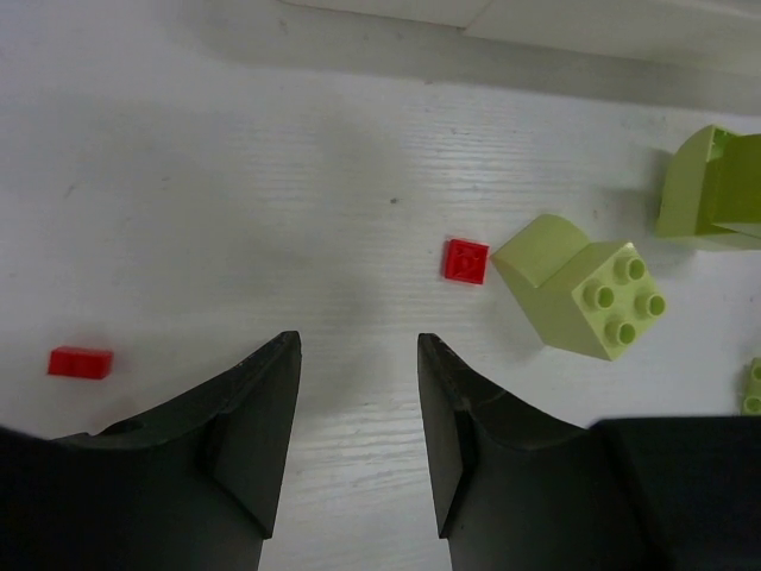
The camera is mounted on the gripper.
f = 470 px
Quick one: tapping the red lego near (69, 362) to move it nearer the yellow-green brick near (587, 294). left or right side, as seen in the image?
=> Left
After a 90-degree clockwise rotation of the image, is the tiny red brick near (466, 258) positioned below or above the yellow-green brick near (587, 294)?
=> Above
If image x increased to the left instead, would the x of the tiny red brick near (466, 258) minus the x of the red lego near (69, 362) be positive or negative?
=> Negative
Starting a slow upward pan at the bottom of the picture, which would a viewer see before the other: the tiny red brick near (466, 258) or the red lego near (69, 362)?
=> The red lego
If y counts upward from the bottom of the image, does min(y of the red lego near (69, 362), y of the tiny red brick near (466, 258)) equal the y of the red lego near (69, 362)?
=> Yes
